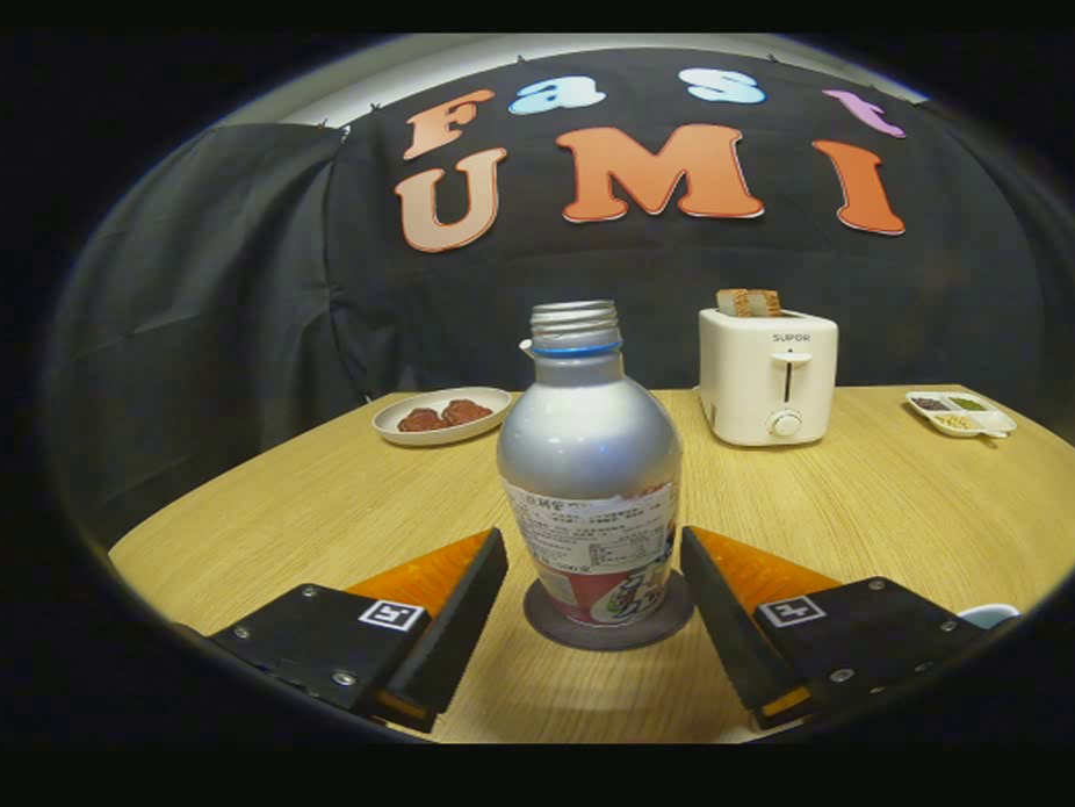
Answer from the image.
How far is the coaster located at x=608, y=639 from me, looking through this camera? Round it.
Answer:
Roughly 16 centimeters.
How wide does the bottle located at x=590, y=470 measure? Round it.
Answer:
roughly 6 centimeters
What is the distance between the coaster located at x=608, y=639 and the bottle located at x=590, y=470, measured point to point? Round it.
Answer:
approx 12 centimeters
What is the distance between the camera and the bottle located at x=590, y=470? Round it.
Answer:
I'd say 12 centimeters.
